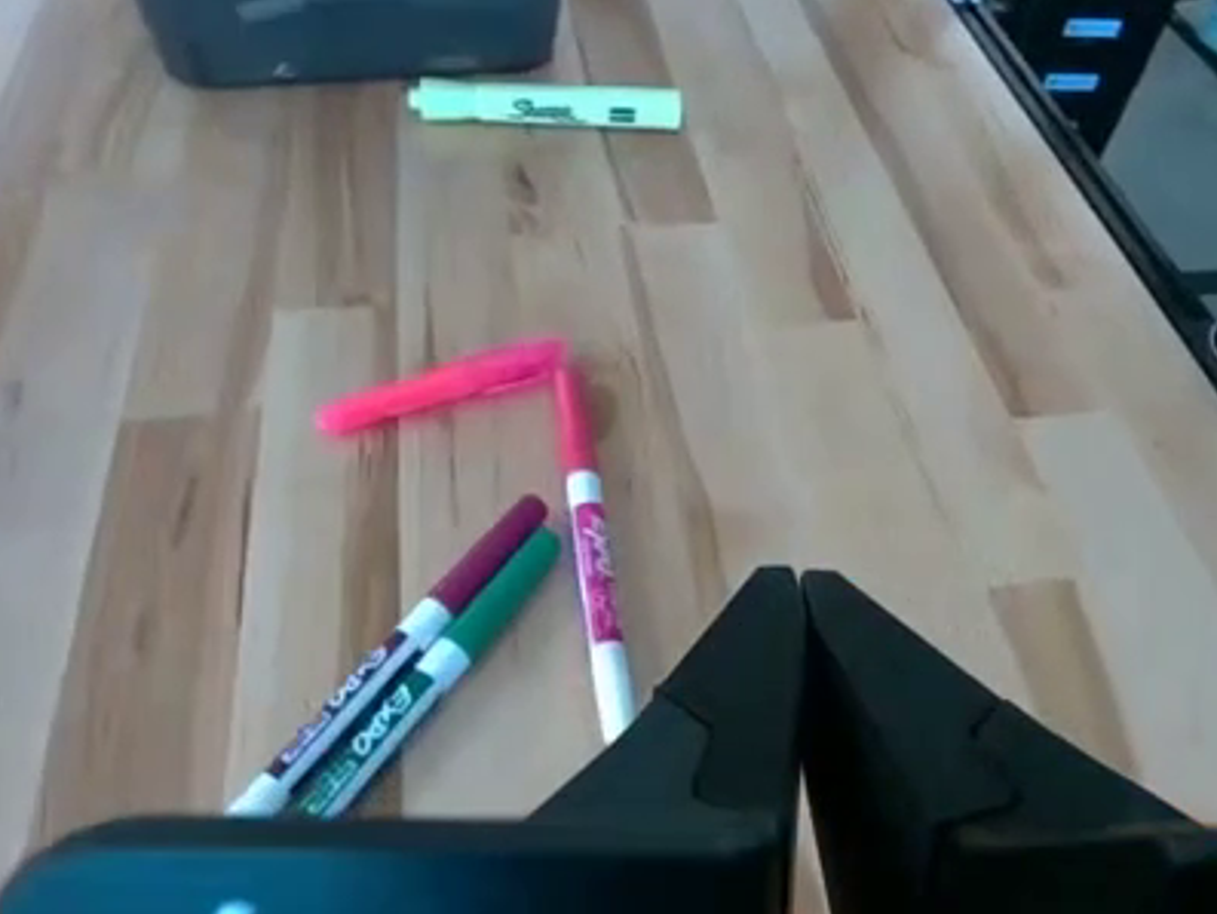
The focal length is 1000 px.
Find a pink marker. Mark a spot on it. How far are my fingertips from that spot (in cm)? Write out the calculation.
Where the fingertips would meet: pixel (813, 625), depth ≈ 11.0 cm
Pink marker: pixel (501, 369), depth ≈ 34.6 cm
Ahead = object depth - fingertip depth = 34.6 - 11.0 = 23.6 cm
Right of the fingertips ≈ -8.7 cm
Down from the fingertips ≈ -4.7 cm
Total distance = √(ahead² + right² + down²) = √(23.6² + (-8.7)² + (-4.7)²) = 25.6 cm
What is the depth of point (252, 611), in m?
0.284
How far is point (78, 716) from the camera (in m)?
0.259
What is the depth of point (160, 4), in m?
0.411
